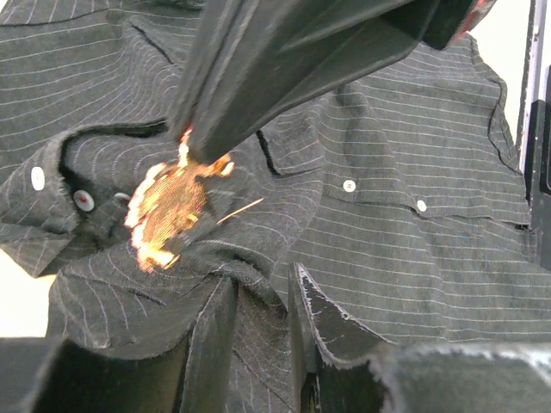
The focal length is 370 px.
In this photo, does the brooch at pixel x=166, y=206 lie less than 20 cm from the point the shot was taken from? Write 1 for yes and 0 for no.
1

How far is the spot at pixel x=95, y=342 to the brooch at pixel x=166, y=206?
About 17.5 cm

Say the depth of the spot at pixel x=353, y=189.
About 35.0 cm

What's the distance between the spot at pixel x=331, y=192 and the spot at pixel x=353, y=189?
About 2.3 cm

Which lies at the greater depth: the spot at pixel x=95, y=342 or the spot at pixel x=148, y=212?
The spot at pixel x=95, y=342

Relative to the camera, is the spot at pixel x=81, y=282 nearer than the spot at pixel x=195, y=110? Write 1 for yes and 0 for no.
0

